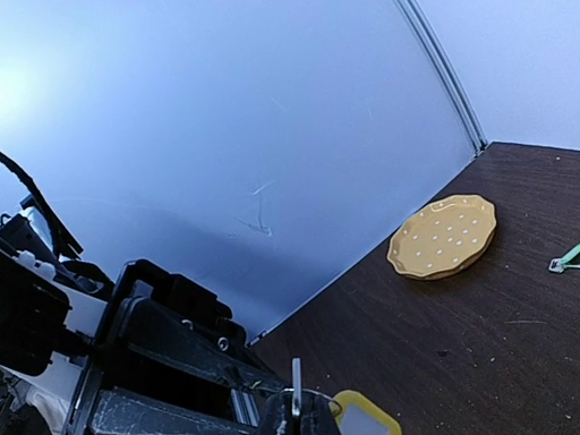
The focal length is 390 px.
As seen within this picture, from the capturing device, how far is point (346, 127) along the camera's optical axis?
734mm

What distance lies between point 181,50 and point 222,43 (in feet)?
0.243

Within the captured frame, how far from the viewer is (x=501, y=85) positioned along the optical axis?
2.108 ft

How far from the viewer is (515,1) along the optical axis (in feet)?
1.581

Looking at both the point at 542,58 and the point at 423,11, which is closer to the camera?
the point at 542,58

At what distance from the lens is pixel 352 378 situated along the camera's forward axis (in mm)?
492

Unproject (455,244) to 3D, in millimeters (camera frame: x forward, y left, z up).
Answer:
(569, -261, -43)

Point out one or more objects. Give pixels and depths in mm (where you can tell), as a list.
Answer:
- yellow plate [443,236]: 608 mm
- yellow tag [366,432]

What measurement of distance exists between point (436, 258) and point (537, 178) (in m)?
0.240

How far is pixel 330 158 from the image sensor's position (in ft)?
2.422

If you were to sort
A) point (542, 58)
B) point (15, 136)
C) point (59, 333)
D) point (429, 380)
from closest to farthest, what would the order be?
point (59, 333) < point (429, 380) < point (542, 58) < point (15, 136)

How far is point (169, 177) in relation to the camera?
66.3 centimetres

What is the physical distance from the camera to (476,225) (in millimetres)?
570

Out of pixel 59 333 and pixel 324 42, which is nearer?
pixel 59 333

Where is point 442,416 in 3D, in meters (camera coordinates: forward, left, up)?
(0.364, -0.167, -0.221)

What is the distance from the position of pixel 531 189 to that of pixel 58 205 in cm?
83.2

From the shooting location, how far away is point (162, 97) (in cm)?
62.7

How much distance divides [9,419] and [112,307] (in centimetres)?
433.8
